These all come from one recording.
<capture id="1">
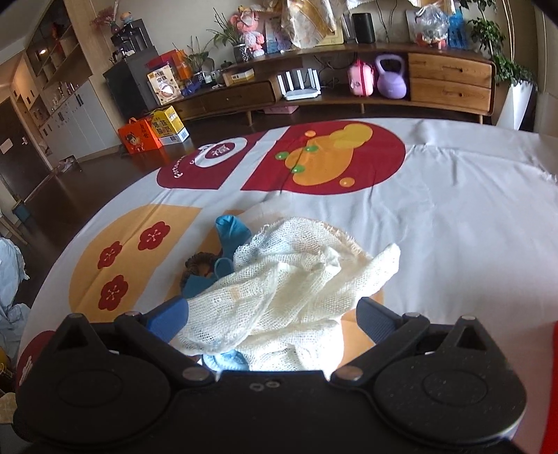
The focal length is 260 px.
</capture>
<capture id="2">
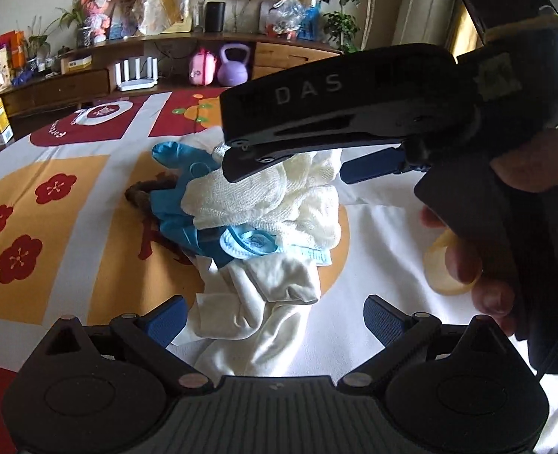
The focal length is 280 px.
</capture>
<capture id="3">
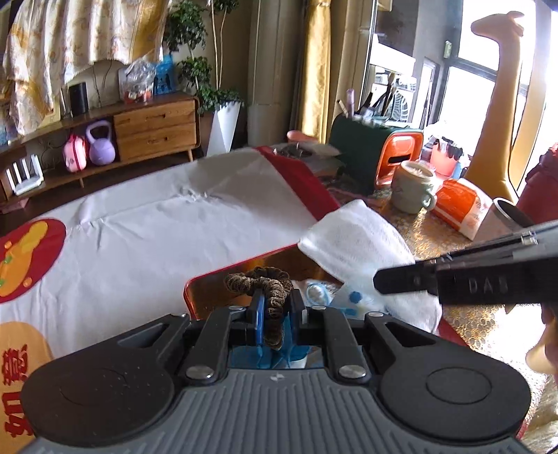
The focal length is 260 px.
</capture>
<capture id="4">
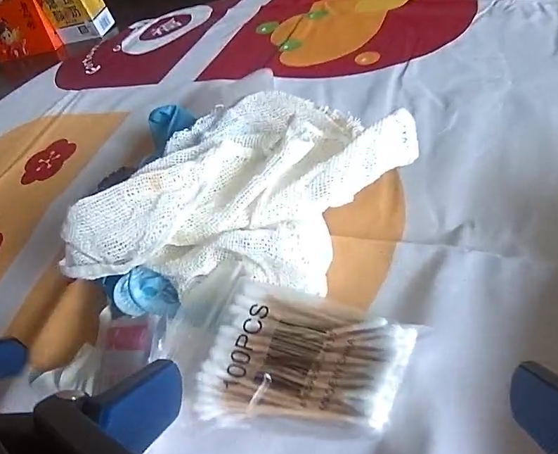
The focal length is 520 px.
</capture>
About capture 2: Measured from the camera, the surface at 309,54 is 1399 millimetres away.
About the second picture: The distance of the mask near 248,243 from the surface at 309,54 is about 1593 millimetres.
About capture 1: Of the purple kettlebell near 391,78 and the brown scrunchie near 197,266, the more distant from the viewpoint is the purple kettlebell.
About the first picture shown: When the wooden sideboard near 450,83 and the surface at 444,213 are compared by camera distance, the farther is the wooden sideboard near 450,83.
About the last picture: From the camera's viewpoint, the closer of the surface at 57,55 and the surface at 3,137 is the surface at 3,137.
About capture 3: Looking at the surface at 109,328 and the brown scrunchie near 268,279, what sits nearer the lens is the brown scrunchie near 268,279.
